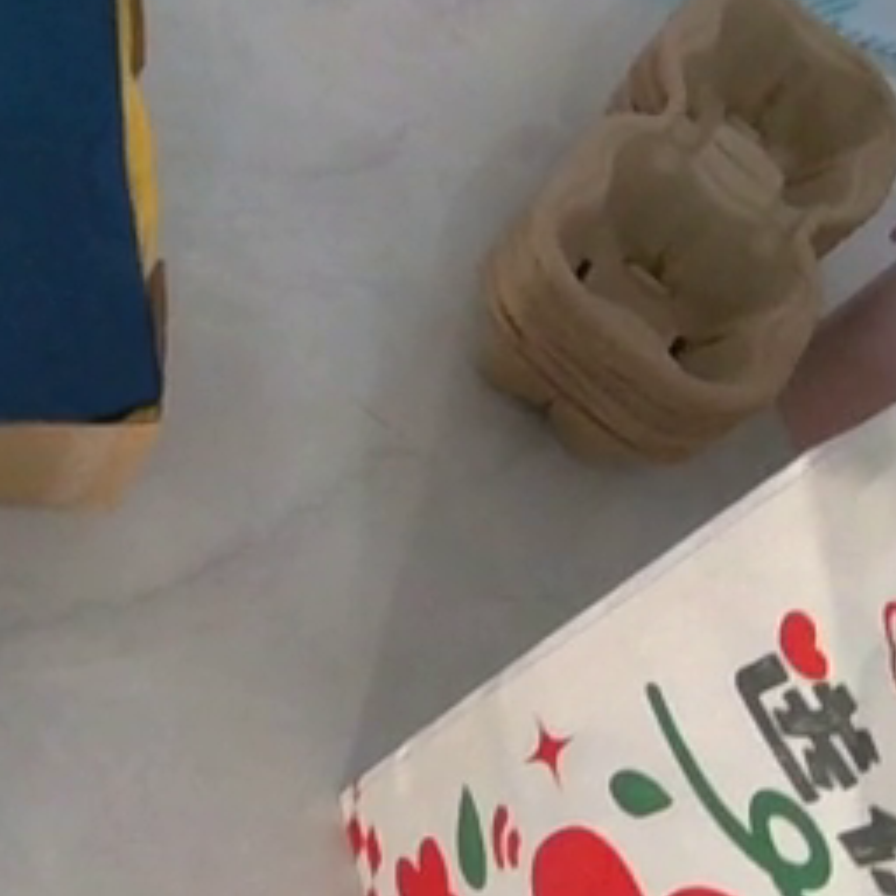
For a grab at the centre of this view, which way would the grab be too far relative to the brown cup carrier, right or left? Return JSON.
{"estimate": "left"}

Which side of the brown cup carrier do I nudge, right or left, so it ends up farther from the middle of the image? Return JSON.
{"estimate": "left"}

